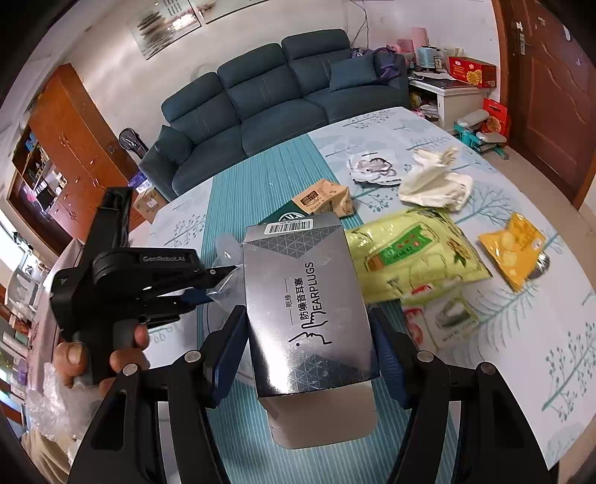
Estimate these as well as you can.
The camera is separated from the spot at [239, 397] by 20.3 centimeters.
Subtracting the depth of the striped teal runner at [261, 179] from that of the spot at [160, 98] gives 116.7 centimeters.
From where the picture was taken, the torn silver foil wrapper at [373, 168] is about 33.6 centimeters away.
